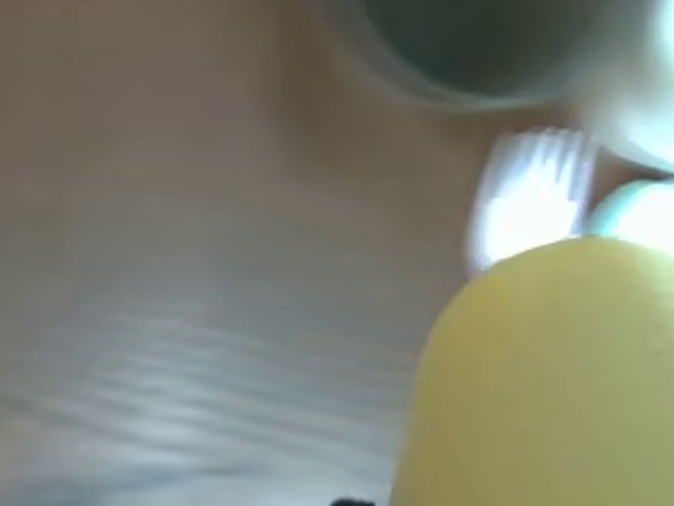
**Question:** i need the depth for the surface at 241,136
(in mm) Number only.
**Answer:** 253

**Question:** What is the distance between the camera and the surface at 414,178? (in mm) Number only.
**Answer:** 262

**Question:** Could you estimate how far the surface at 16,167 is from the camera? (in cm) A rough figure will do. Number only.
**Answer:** 25

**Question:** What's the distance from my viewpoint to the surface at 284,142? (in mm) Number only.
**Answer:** 255

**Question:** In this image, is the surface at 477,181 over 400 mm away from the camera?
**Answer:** no

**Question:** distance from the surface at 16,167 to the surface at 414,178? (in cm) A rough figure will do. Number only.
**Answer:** 13

